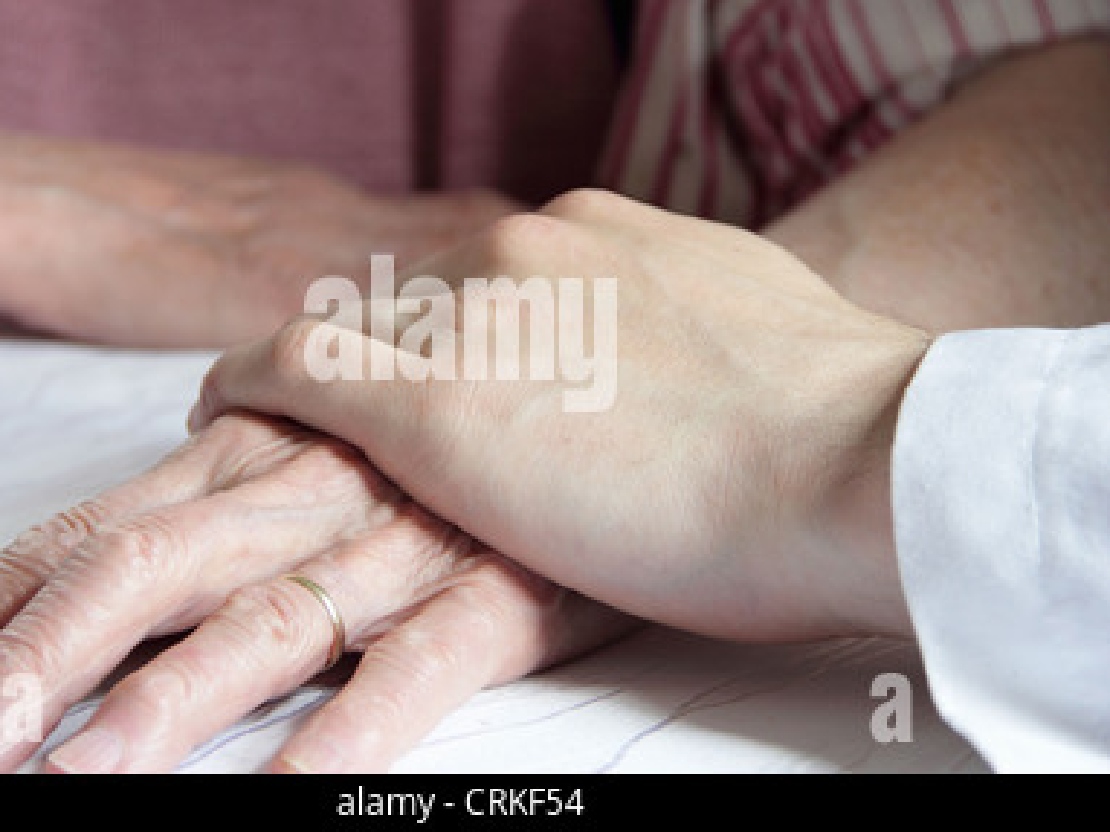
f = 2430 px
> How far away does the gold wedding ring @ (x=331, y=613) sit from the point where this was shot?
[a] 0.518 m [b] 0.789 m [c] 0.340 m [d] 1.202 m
[a]
